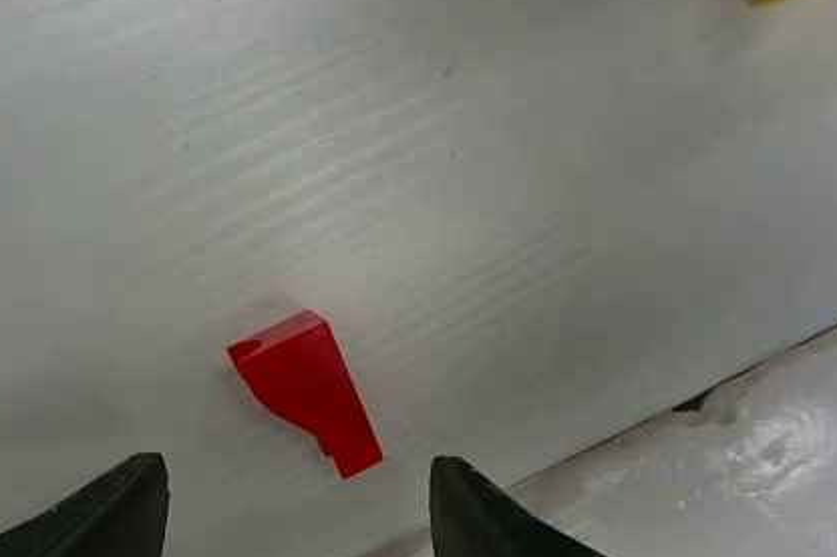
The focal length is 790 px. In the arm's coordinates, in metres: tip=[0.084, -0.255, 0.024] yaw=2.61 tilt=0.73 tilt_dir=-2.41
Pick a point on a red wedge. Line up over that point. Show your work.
Red wedge: pixel (308, 393)
Spot straight below the gripper: (286, 440)
Offset right in the picture: about 0.003 m
Offset up in the picture: about 0.013 m
Picture right, in the arm's axes = (cos(yaw), sin(yaw)) = (cos(2.61), sin(2.61)) = (-0.862, 0.507)
Picture up, in the arm's axes = (-sin(yaw), cos(yaw)) = (-0.507, -0.862)
Move = offset right * picture right + offset up * picture up = 0.003 * (-0.862, 0.507) + 0.013 * (-0.507, -0.862) = (-0.009, -0.010) m
Goal = tip + move = (0.084, -0.255) + (-0.009, -0.010) = (0.075, -0.265) m
Length of the move = sqrt((-0.009)^2 + (-0.010)^2) = 0.013 m
Lined up before moving (within 0.02 m)? 0.013 < 0.02, so yes
